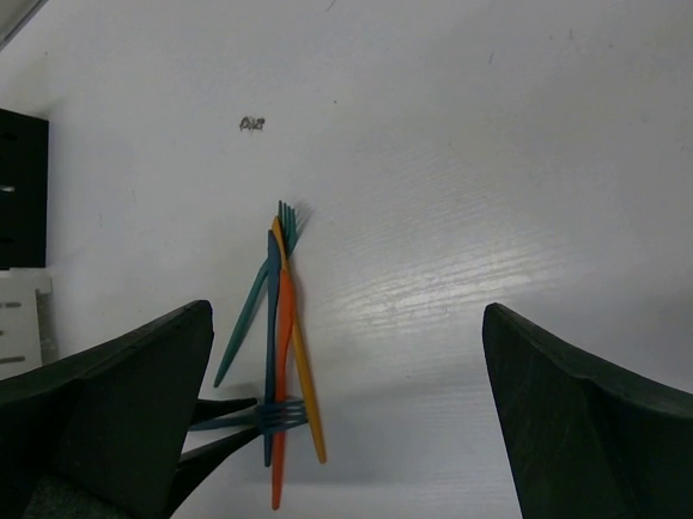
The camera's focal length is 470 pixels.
Q1. What is the distance between the camera and point (637, 0)? Tell me briefly.
A1. Point (637, 0) appears at a camera distance of 9.6 inches.

Q2. Estimate how far point (109, 403) lies from point (633, 172) in the physical scene. Tell me briefly.
A2. A straight line from point (633, 172) to point (109, 403) would be 10.3 inches long.

Q3. Which is closest to the camera between point (176, 291) and point (633, 172)? Tell me briefly.
A3. Weighing point (176, 291) against point (633, 172) for camera distance, the nearer is point (633, 172).

Q4. Of point (87, 124) and point (109, 403), which is a longer way from the camera? Tell me briefly.
A4. Comparing how far point (87, 124) and point (109, 403) are from the camera, the farther is point (87, 124).

Q5. Report the depth value at point (323, 285). Tell me briefly.
A5. Seen from the camera, point (323, 285) lies at a depth of 14.0 inches.

Q6. Find the distance between point (302, 510) and the camera. Tell me briefly.
A6. Point (302, 510) appears at a camera distance of 14.1 inches.

Q7. I need the actual distance from point (176, 291) to point (87, 124), not the on-screen one. Tell me briefly.
A7. The distance of point (176, 291) from point (87, 124) is about 10.0 inches.

